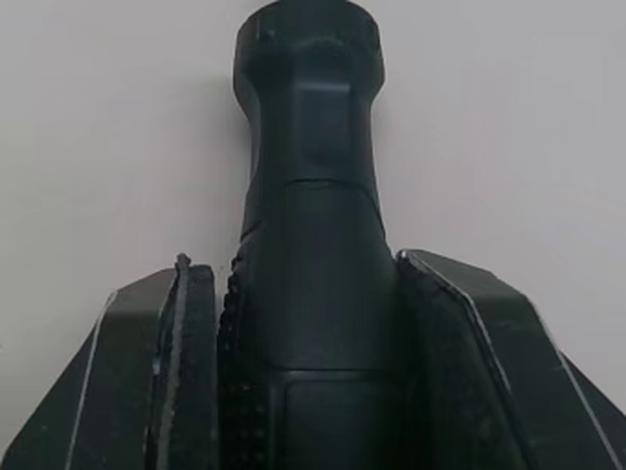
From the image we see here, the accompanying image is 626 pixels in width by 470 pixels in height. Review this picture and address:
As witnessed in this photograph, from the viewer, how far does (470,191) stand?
0.369 ft

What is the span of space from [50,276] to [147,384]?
4.4cm

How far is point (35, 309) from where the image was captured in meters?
0.098

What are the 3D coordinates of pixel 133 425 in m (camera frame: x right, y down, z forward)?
(-0.015, 0.016, 0.059)

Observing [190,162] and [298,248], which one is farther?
[190,162]

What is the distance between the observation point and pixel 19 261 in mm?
100

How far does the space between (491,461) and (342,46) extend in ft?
0.186

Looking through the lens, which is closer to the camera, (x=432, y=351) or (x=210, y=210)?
(x=432, y=351)

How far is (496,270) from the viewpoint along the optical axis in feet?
0.361

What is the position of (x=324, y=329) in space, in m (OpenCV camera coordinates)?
(0.001, 0.010, 0.079)

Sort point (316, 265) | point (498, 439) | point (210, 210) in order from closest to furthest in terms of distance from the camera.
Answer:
point (498, 439) < point (316, 265) < point (210, 210)

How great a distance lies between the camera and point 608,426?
0.206ft

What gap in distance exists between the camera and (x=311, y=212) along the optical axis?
88 millimetres

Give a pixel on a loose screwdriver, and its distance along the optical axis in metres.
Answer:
(313, 116), 0.094 metres

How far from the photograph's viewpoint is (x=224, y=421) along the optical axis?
7.9cm

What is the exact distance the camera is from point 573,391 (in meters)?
0.064
